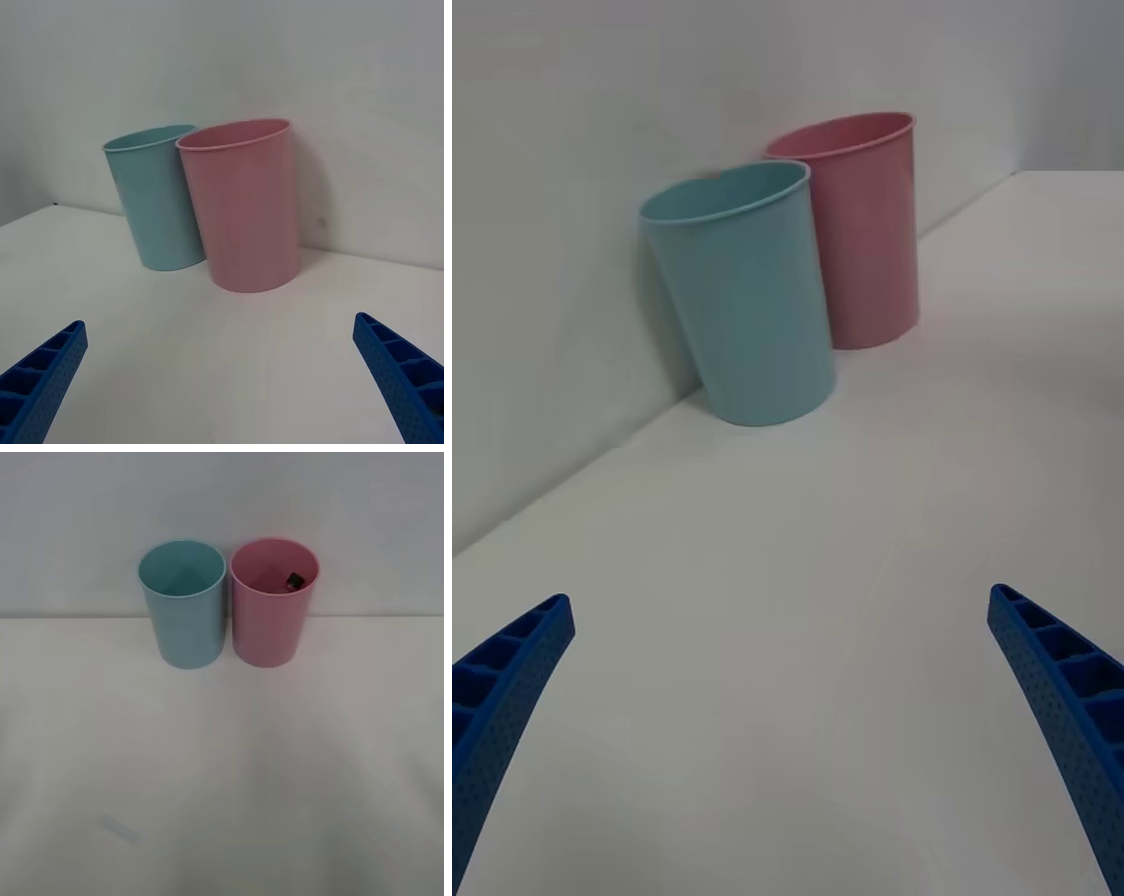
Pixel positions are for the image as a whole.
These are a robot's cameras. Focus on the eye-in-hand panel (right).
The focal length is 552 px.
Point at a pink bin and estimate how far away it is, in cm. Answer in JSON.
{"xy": [858, 231], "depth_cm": 57.7}
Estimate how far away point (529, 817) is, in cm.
33.6
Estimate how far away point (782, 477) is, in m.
0.525
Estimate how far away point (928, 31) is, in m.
0.733
